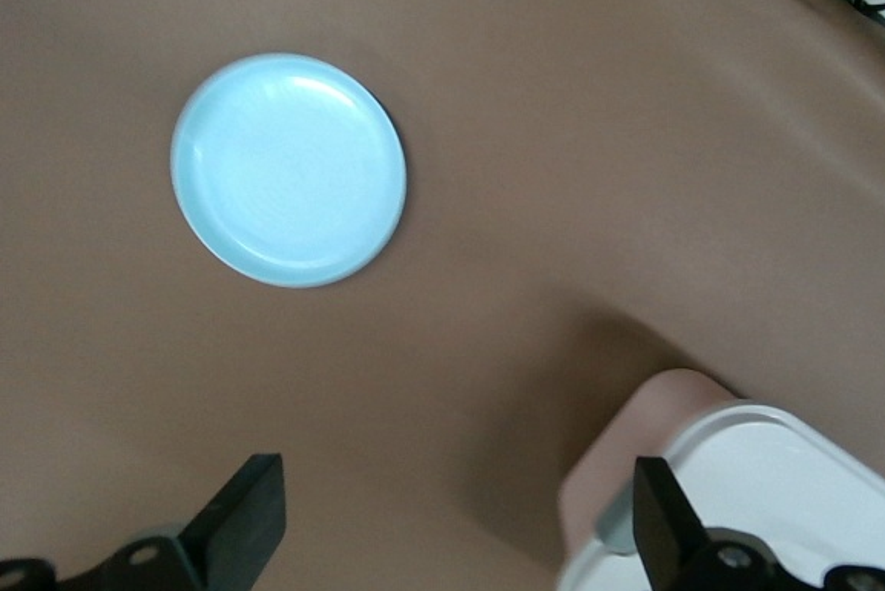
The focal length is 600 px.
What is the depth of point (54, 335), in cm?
51.0
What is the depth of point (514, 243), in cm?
52.7
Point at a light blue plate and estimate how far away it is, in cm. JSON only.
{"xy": [287, 165], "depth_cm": 49.1}
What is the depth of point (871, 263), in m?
0.56
